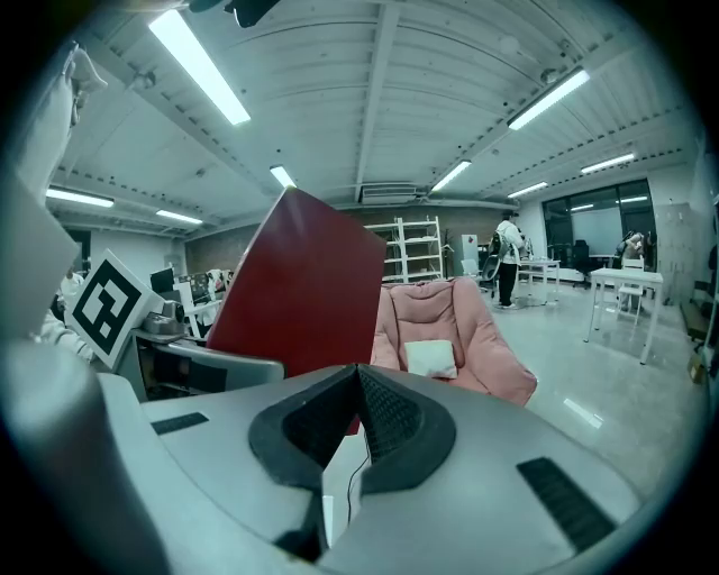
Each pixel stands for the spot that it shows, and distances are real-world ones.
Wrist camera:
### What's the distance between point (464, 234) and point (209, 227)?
734 cm

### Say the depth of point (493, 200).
416 cm

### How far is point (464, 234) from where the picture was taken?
425 cm

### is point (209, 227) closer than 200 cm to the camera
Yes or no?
no

